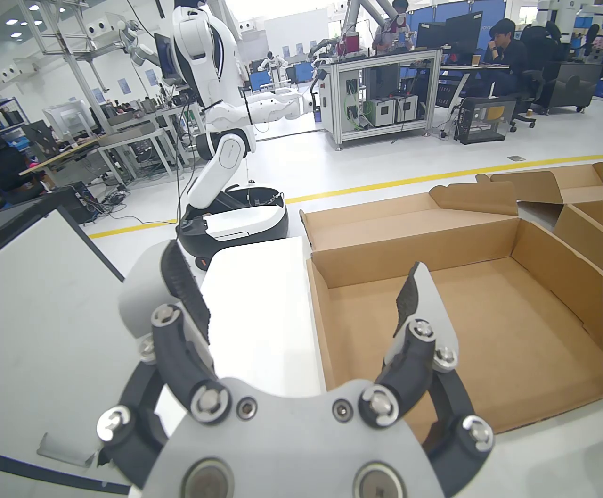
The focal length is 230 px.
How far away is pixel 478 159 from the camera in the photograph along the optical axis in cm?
210.6

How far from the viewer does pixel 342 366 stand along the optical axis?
0.232 m

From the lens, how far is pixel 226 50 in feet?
3.116

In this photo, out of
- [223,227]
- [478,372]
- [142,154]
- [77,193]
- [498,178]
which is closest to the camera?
[478,372]

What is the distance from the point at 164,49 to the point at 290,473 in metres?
1.364

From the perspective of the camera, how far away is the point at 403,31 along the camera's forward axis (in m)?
2.454

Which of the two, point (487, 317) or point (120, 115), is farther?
point (120, 115)

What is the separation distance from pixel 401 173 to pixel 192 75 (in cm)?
193.0

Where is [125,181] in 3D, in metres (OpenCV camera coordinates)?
(-2.636, -1.105, 3.414)

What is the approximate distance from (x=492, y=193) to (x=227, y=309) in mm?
466

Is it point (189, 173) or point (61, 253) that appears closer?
point (61, 253)

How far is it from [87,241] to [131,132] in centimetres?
332.7

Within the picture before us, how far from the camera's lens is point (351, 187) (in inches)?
83.04

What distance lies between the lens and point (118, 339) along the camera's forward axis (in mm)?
471

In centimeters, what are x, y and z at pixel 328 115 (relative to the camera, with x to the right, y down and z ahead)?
(43.9, -175.3, 286.0)

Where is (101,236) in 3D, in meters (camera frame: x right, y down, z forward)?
(-2.062, -0.171, 2.318)

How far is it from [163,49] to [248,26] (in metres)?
4.594

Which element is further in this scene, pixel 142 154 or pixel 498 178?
pixel 142 154

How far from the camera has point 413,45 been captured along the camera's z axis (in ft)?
8.468

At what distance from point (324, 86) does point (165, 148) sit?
7.639 ft

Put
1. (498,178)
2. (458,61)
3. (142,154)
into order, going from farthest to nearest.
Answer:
(142,154)
(458,61)
(498,178)

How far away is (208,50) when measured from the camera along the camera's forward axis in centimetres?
83.6

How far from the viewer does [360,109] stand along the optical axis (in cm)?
280.5
